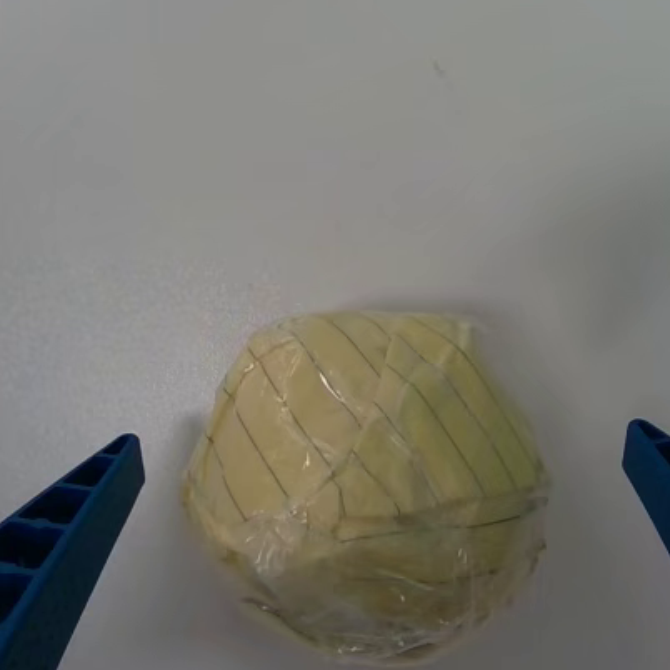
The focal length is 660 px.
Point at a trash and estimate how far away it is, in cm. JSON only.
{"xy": [374, 480], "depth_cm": 10.0}
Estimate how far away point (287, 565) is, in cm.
9.9
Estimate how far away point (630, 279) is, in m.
0.169
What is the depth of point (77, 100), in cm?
17.4
